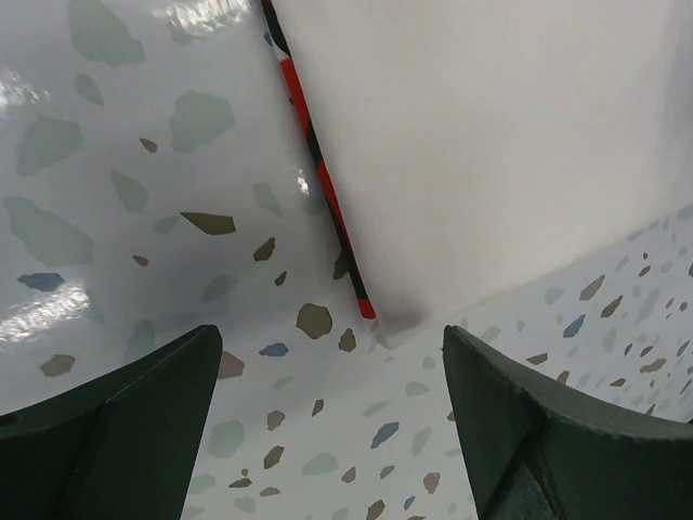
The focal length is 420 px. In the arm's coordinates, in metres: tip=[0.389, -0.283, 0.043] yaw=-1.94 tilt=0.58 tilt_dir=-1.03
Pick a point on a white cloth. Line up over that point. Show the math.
White cloth: at (501, 135)
Where the gripper would land: (305, 298)
Offset right in the image ~ 0.075 m
Offset up in the image ~ 0.063 m
Image right, in the arm's axes = (cos(yaw), sin(yaw)) = (cos(-1.94), sin(-1.94)) = (-0.361, -0.933)
Image up, in the arm's axes = (-sin(yaw), cos(yaw)) = (0.933, -0.361)
Move = offset right * image right + offset up * image up = 0.075 * (-0.361, -0.933) + 0.063 * (0.933, -0.361) = (0.032, -0.093) m
Goal = tip + move = (0.389, -0.283) + (0.032, -0.093) = (0.421, -0.376) m
Length of the move = sqrt(0.032**2 + (-0.093)**2) = 0.098 m
Lined up to begin with (within 0.02 m)? 0.098 >= 0.02, so no
